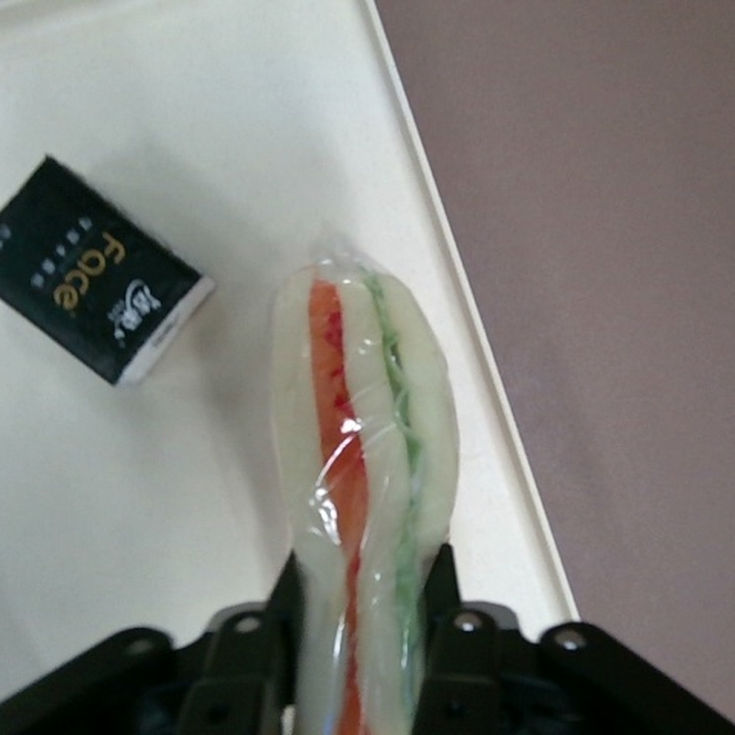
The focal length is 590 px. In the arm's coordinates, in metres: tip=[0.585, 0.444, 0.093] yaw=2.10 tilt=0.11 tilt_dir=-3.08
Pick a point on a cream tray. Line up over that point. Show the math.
Cream tray: at (42, 490)
Spot straight below the gripper: (376, 571)
Gap right in the picture ≈ -0.141 m
Gap up in the picture ≈ 0.003 m
Picture right, in the arm's axes = (cos(yaw), sin(yaw)) = (cos(2.10), sin(2.10)) = (-0.505, 0.863)
Picture up, in the arm's axes = (-sin(yaw), cos(yaw)) = (-0.863, -0.505)
Move = gap right * picture right + gap up * picture up = -0.141 * (-0.505, 0.863) + 0.003 * (-0.863, -0.505) = (0.069, -0.123) m
Target = tip + move = (0.585, 0.444) + (0.069, -0.123) = (0.654, 0.321) m
Length of the move = sqrt(0.069^2 + (-0.123)^2) = 0.141 m
Lined up before moving (within 0.02 m)? 0.141 >= 0.02, so no
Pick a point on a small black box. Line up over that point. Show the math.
Small black box: at (83, 293)
Spot straight below the gripper: (376, 571)
Gap right in the picture ≈ -0.106 m
Gap up in the picture ≈ 0.082 m
Picture right, in the arm's axes = (cos(yaw), sin(yaw)) = (cos(2.10), sin(2.10)) = (-0.505, 0.863)
Picture up, in the arm's axes = (-sin(yaw), cos(yaw)) = (-0.863, -0.505)
Move = gap right * picture right + gap up * picture up = -0.106 * (-0.505, 0.863) + 0.082 * (-0.863, -0.505) = (-0.017, -0.133) m
Target = tip + move = (0.585, 0.444) + (-0.017, -0.133) = (0.568, 0.311) m
Length of the move = sqrt((-0.017)^2 + (-0.133)^2) = 0.134 m
Lined up before moving (within 0.02 m)? 0.134 >= 0.02, so no
